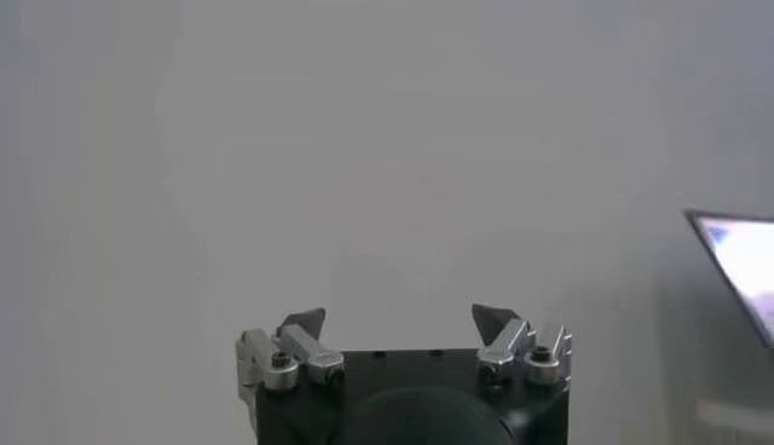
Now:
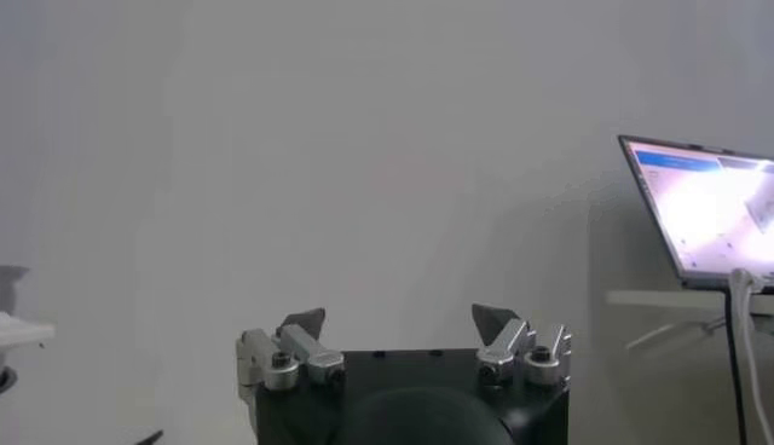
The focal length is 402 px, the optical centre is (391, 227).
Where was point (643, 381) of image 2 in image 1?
out of view
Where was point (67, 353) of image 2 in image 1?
out of view
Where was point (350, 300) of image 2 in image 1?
hidden
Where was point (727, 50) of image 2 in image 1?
out of view
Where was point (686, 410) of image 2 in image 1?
out of view
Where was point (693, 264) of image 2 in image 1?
out of view
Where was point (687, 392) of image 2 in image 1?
out of view
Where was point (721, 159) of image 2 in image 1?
out of view
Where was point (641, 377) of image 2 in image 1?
out of view
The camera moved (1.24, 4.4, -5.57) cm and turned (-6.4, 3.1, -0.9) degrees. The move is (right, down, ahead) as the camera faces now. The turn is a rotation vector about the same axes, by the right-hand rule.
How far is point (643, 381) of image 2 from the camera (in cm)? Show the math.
In image 1: out of view, so can't triangulate
Estimated depth ≈ 61.8 cm
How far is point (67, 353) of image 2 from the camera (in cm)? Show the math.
In image 1: out of view, so can't triangulate
Estimated depth ≈ 46.0 cm
